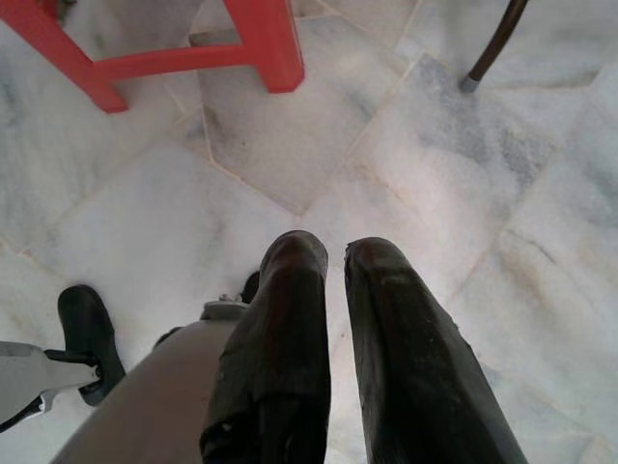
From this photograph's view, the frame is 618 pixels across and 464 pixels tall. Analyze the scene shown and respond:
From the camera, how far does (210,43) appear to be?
2.049ft

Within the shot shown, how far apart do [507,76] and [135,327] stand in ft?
2.395

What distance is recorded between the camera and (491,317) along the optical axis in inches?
24.71

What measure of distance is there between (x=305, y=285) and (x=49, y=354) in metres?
0.521

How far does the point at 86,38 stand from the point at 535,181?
767 mm

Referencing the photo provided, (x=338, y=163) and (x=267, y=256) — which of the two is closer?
(x=267, y=256)

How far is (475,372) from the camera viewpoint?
2.37 inches

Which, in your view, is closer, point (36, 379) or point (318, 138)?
point (36, 379)

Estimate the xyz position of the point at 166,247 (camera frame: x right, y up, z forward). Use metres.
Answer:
(-0.231, -0.030, 0.632)

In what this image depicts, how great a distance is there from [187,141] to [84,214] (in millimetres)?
208

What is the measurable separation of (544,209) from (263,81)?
492 mm

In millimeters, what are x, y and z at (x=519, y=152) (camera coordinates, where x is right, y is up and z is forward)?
(343, 125, 626)

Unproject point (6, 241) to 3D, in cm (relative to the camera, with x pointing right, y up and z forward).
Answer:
(-49.8, -1.9, 63.7)

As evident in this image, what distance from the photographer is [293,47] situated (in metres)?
0.524

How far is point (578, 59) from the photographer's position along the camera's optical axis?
625mm

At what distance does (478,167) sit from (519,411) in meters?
0.401

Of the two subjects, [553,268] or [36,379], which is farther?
[553,268]

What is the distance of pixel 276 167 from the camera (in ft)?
2.061

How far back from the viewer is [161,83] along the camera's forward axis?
0.630 meters

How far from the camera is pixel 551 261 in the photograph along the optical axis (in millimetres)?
628

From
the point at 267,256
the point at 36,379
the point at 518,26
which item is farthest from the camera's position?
the point at 518,26

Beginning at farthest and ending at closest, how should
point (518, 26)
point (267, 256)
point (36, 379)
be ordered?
point (518, 26) > point (36, 379) > point (267, 256)

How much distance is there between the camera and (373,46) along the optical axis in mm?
626
